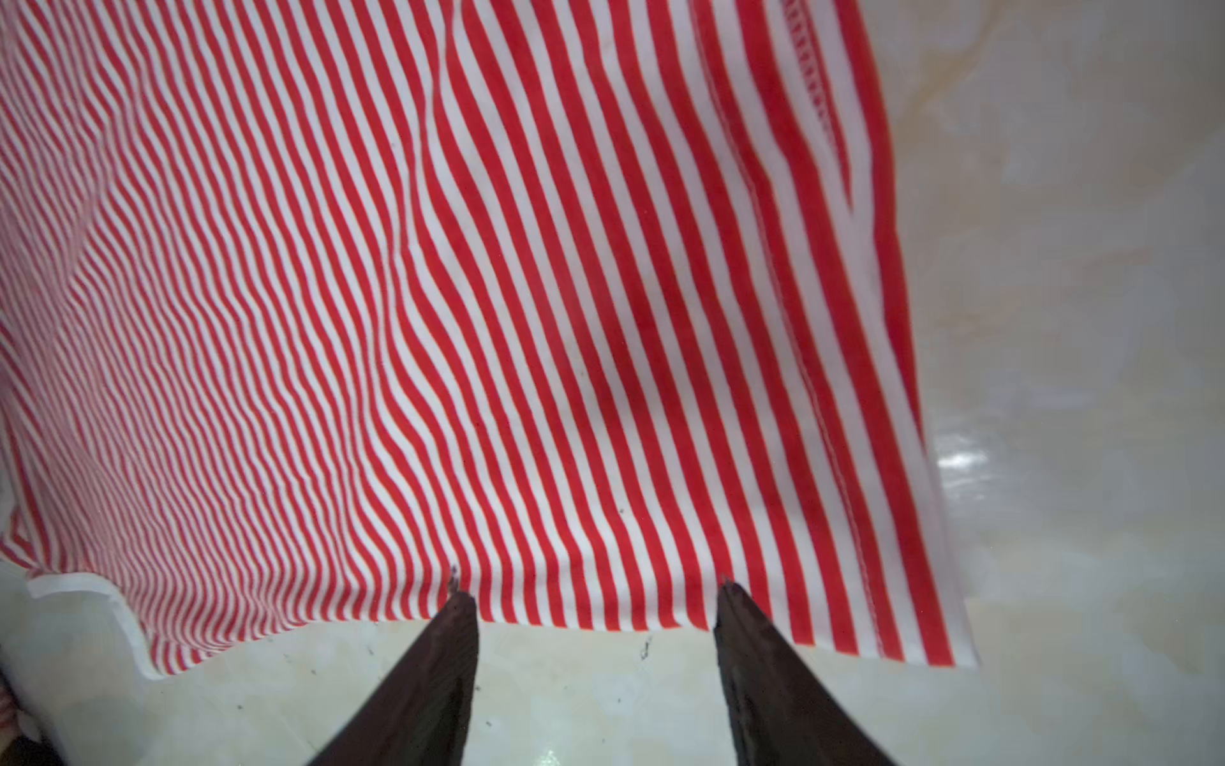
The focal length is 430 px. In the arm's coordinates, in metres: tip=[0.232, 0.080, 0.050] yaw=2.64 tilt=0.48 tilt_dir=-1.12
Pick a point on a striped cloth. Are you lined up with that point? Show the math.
Striped cloth: pixel (453, 288)
Going straight down, the gripper lands at: (644, 517)
Error right in the picture: about -0.063 m
Error up in the picture: about 0.063 m
Picture right, in the arm's axes = (cos(yaw), sin(yaw)) = (cos(2.64), sin(2.64)) = (-0.877, 0.481)
Picture up, in the arm's axes = (-sin(yaw), cos(yaw)) = (-0.481, -0.877)
Move = error right * picture right + error up * picture up = -0.063 * (-0.877, 0.481) + 0.063 * (-0.481, -0.877) = (0.025, -0.086) m
New position = tip + move = (0.232, 0.080) + (0.025, -0.086) = (0.257, -0.006) m
Length of the move = sqrt(0.025^2 + (-0.086)^2) = 0.090 m
Lined up (within 0.02 m)? 0.090 >= 0.02, so no
